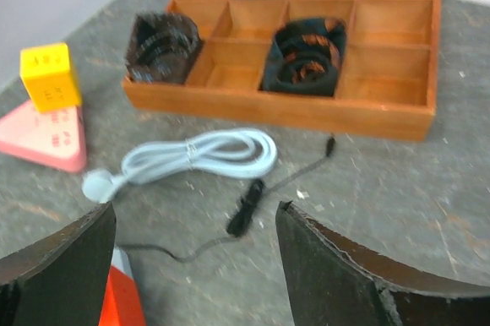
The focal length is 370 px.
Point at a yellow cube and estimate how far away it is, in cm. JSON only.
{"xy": [47, 74], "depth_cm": 43.8}
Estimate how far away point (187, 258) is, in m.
0.365
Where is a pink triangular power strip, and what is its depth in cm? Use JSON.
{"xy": [40, 138], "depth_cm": 45.7}
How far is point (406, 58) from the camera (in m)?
0.392
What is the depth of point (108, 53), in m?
0.582
